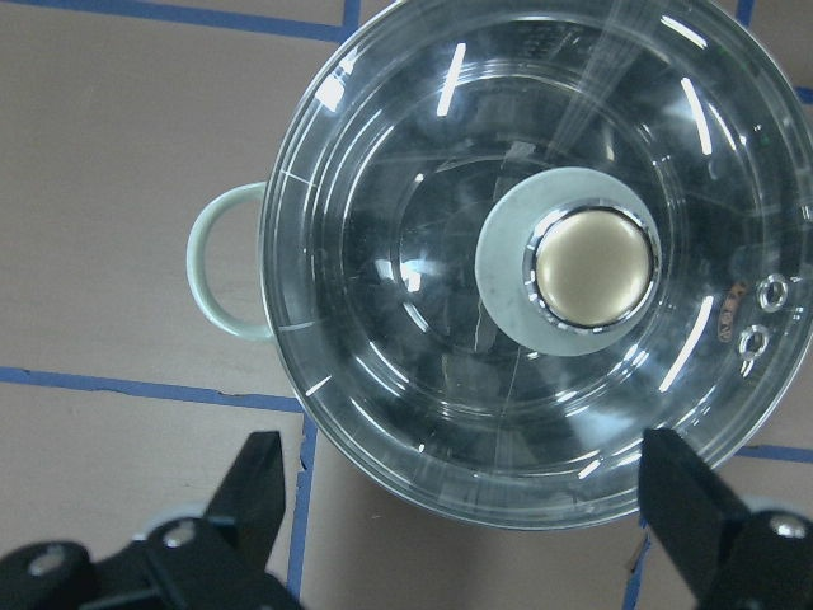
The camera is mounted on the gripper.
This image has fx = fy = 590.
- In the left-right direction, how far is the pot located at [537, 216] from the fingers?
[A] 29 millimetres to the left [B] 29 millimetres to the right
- [B]
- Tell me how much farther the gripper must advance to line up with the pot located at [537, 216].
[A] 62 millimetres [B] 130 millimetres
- [A]
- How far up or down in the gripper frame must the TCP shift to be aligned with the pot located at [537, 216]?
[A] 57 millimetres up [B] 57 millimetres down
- [A]
